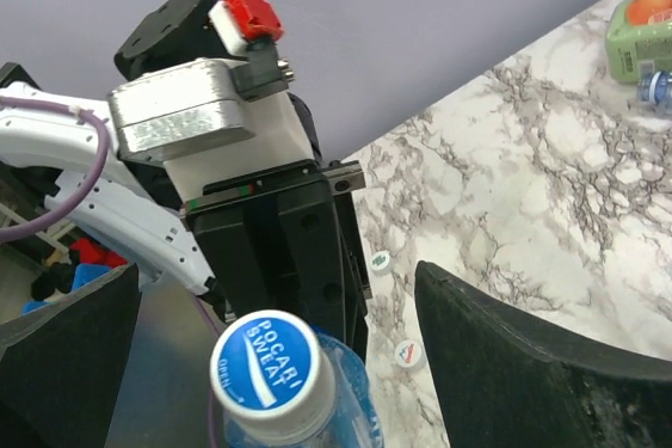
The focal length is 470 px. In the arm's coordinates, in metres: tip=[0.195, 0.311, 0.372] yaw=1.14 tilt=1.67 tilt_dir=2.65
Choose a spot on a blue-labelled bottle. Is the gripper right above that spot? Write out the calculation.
Blue-labelled bottle: at (291, 387)
Spot straight below the gripper: (330, 327)
Offset right in the image ≈ 0.007 m, ignoring height (the point only appears left of the landing spot because of the viewpoint)
Offset up in the image ≈ -0.041 m
Image right, in the arm's axes = (cos(yaw), sin(yaw)) = (cos(1.14), sin(1.14)) = (0.418, 0.909)
Image up, in the arm's axes = (-sin(yaw), cos(yaw)) = (-0.909, 0.418)
Move = offset right × image right + offset up × image up = 0.007 × (0.418, 0.909) + (-0.041) × (-0.909, 0.418) = (0.040, -0.011) m
New position = tip + move = (0.195, 0.311) + (0.040, -0.011) = (0.235, 0.300) m
Length of the move = √(0.040² + (-0.011)²) = 0.041 m
Lined up (within 0.02 m)? 0.041 ≥ 0.02, so no
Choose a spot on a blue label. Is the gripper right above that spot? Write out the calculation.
Blue label: at (264, 358)
Spot straight below the gripper: (330, 327)
Offset right in the image ≈ 0.001 m
Offset up in the image ≈ -0.034 m
Image right, in the arm's axes = (cos(yaw), sin(yaw)) = (cos(1.14), sin(1.14)) = (0.418, 0.909)
Image up, in the arm's axes = (-sin(yaw), cos(yaw)) = (-0.909, 0.418)
Move = offset right × image right + offset up × image up = 0.001 × (0.418, 0.909) + (-0.034) × (-0.909, 0.418) = (0.031, -0.013) m
New position = tip + move = (0.195, 0.311) + (0.031, -0.013) = (0.226, 0.298) m
Length of the move = √(0.031² + (-0.013)²) = 0.034 m
Lined up (within 0.02 m)? 0.034 ≥ 0.02, so no
